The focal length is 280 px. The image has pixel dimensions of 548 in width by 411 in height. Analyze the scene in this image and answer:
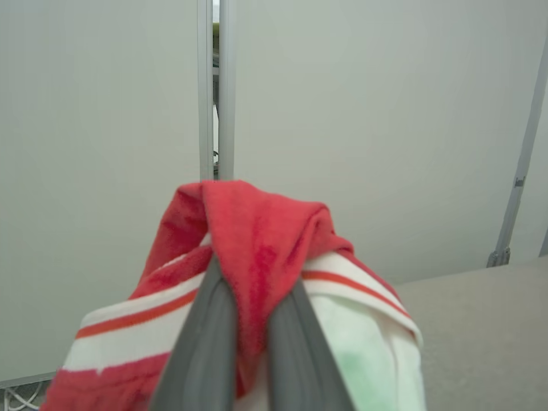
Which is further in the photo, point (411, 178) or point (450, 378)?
point (411, 178)

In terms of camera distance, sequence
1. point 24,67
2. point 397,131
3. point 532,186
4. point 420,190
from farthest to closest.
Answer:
point 532,186 > point 420,190 > point 397,131 > point 24,67

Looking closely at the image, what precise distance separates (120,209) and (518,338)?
2.273 feet

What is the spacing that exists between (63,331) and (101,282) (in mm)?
142

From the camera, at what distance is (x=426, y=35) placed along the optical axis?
2.424 feet

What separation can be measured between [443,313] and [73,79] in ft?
2.418

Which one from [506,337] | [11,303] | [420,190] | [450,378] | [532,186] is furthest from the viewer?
[532,186]

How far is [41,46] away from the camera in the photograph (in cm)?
44.0

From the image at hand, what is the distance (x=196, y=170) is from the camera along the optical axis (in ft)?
1.988

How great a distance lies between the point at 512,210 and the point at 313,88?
0.999 metres

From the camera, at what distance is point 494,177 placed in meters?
1.018

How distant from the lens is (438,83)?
0.797m

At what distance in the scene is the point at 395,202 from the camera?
2.833 ft

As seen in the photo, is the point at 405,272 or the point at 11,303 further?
the point at 405,272

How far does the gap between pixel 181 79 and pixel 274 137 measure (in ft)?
0.771

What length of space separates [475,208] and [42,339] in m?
1.335

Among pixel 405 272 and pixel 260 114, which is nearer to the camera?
pixel 260 114

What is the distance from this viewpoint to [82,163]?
0.513 m

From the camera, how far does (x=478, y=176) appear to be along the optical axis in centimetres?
98.1

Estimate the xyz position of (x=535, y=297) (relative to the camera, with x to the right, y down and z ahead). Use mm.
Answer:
(446, 157, 488)

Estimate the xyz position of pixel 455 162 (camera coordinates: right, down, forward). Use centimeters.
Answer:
(57.5, -13.7, 91.6)

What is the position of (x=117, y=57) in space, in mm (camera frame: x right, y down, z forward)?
(-291, -275, 492)

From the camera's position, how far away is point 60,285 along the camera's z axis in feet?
1.815
